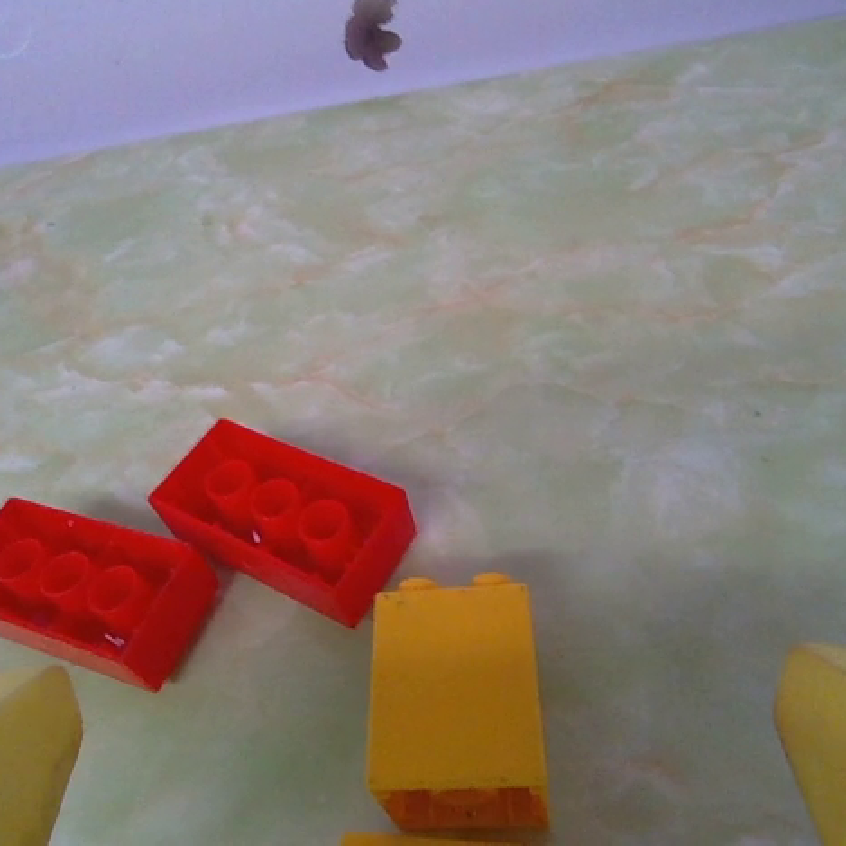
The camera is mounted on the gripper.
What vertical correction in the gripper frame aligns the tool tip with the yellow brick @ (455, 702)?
3.1 centimetres down
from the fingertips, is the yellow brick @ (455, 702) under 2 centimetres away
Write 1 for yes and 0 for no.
0
